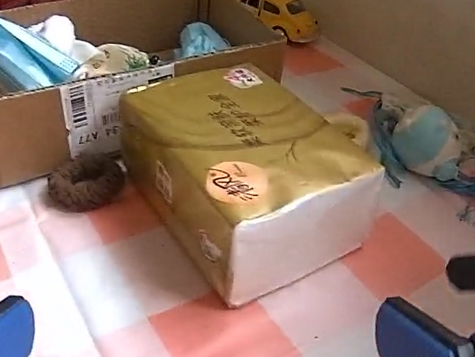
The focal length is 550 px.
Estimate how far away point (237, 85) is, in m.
0.33
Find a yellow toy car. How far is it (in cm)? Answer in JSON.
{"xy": [281, 12], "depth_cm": 51.8}
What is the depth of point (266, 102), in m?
0.32
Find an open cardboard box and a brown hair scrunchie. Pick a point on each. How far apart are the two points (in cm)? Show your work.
Open cardboard box: pixel (36, 129), depth ≈ 32.3 cm
Brown hair scrunchie: pixel (88, 181), depth ≈ 34.9 cm
Offset in the image plane ≈ 4.2 cm
Depth offset = 34.9 − 32.3 = 2.6 cm
Total distance = √(offset in the image plane² + depth offset²) = √(4.2² + 2.6²) = 4.9 cm
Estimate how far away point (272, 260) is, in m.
0.26
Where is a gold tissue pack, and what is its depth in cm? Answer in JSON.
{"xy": [248, 165], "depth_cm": 26.9}
